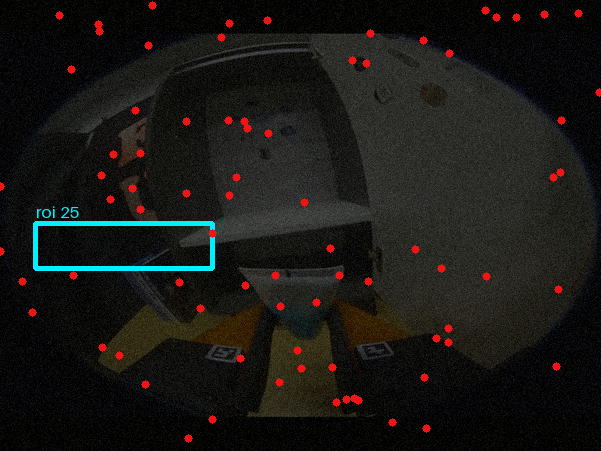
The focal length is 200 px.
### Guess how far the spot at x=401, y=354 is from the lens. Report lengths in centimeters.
6.1 centimetres

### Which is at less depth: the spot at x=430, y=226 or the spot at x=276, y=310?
the spot at x=276, y=310

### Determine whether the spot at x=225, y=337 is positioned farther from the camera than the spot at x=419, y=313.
no

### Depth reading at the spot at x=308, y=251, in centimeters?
69.7 centimetres

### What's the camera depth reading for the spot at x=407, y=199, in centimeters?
25.8 centimetres

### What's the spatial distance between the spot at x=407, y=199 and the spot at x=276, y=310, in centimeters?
24.0 centimetres

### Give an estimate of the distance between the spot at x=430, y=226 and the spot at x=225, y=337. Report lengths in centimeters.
25.1 centimetres

